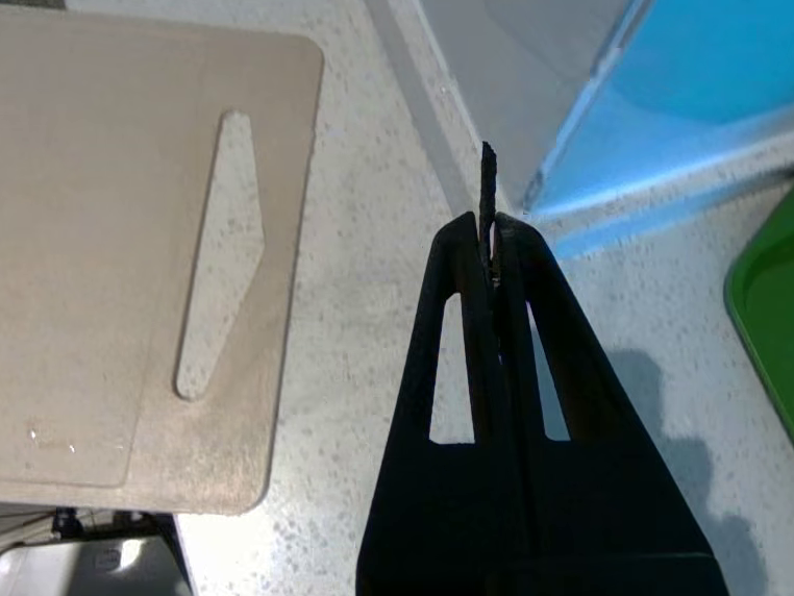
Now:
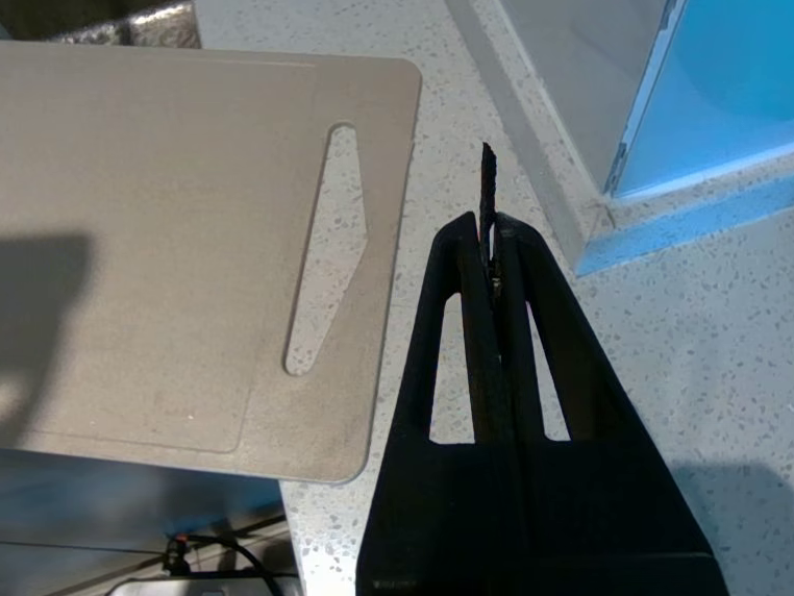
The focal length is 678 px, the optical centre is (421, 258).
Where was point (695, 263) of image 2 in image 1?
[603, 272]
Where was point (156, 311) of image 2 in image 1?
[24, 327]
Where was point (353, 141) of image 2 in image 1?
[247, 130]
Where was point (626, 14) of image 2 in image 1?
[552, 47]
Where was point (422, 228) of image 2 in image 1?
[324, 232]
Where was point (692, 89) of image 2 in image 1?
[614, 124]
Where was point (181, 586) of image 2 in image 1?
[73, 549]
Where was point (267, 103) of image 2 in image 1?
[147, 81]
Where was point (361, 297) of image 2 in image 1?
[258, 310]
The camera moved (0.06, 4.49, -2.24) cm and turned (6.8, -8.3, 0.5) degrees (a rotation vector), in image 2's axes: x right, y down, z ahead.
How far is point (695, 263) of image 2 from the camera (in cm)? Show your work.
In image 1: (603, 272)
Lens distortion: small
With the camera's turn undone = (603, 272) rotated by (-6.8, 8.3, -0.5) degrees = (716, 354)
Shift in y = 354 - 263 = 91 px
Pixels from centre = 354 - 258 = 96 px
Depth = (focal length × move down - pixels from centre × move ahead) / shift = (678 × 4.49 - 96 × (-2.24)) / 91 = (3044.22 - (-215.04)) / 91 = 3259.26 / 91 = 35.8 cm
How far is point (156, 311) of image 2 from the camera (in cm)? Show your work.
In image 1: (24, 327)
Lens distortion: small
With the camera's turn undone = (24, 327) rotated by (-6.8, 8.3, -0.5) degrees = (141, 405)
Shift in y = 405 - 311 = 94 px
Pixels from centre = 405 - 258 = 147 px
Depth = (focal length × move down - pixels from centre × move ahead) / shift = (678 × 4.49 - 147 × (-2.24)) / 94 = (3044.22 - (-329.28)) / 94 = 3373.5 / 94 = 35.9 cm
